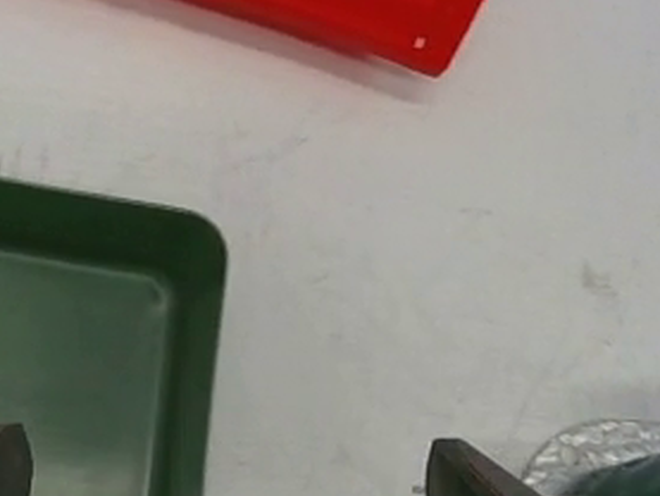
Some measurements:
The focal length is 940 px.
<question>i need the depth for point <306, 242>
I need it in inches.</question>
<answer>Around 14.8in.</answer>
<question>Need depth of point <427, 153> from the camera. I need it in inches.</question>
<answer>It's about 16.3in away.</answer>
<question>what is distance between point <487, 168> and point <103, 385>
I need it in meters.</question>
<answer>Somewhere around 0.196m.</answer>
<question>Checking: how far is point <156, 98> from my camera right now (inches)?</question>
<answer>It's roughly 14.5in from the lens.</answer>
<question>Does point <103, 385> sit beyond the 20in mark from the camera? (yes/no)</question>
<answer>no</answer>
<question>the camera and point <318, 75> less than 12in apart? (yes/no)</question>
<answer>no</answer>
